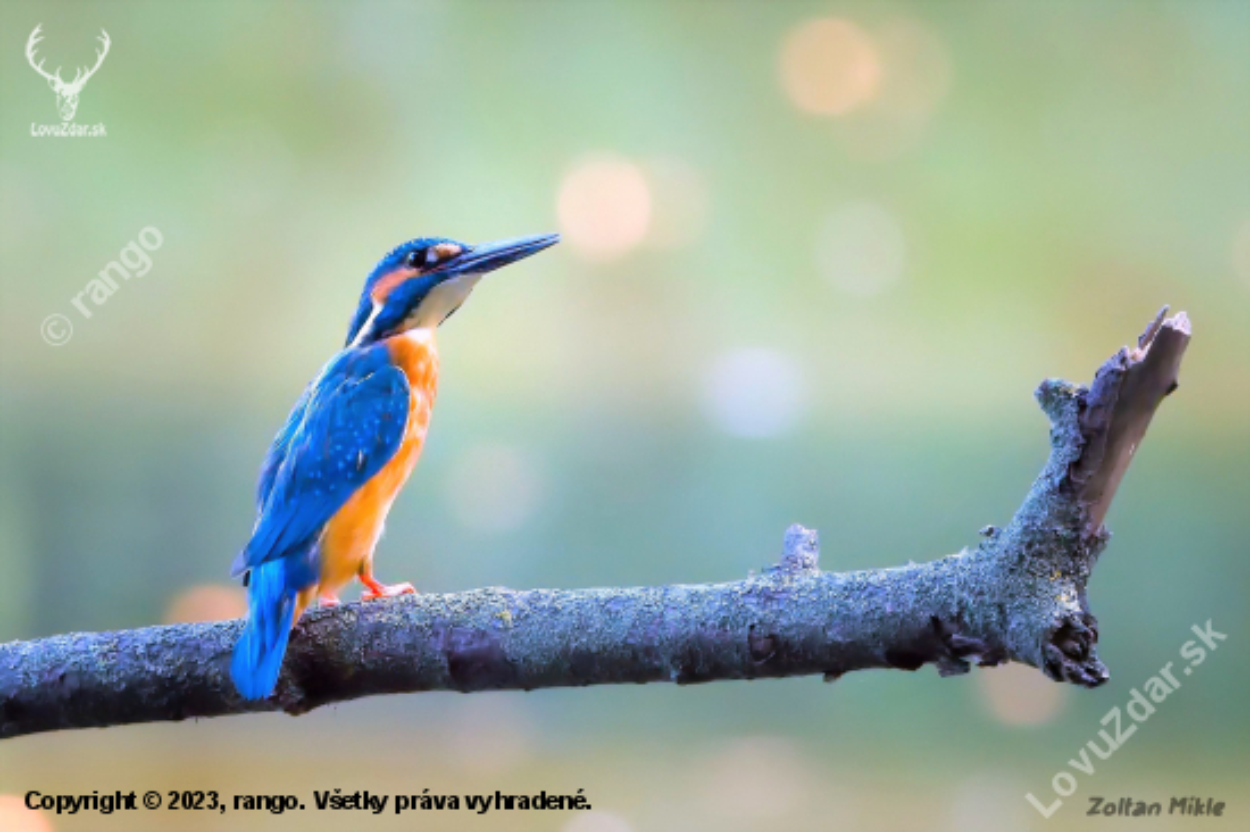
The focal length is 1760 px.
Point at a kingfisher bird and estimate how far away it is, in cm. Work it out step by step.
Pixel: (353, 448)
Opposite edges: (239, 689), (453, 244)
Size in the image = sqrt((453 - 239)^2 + (689 - 244)^2) = 494 px
True size: about 13.0 cm
Depth = focal length * true size / size in the image = 1760 * 13.0 / 494 = 46.3 cm
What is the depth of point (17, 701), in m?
0.440
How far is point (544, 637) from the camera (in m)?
0.424
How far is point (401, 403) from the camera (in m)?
0.468
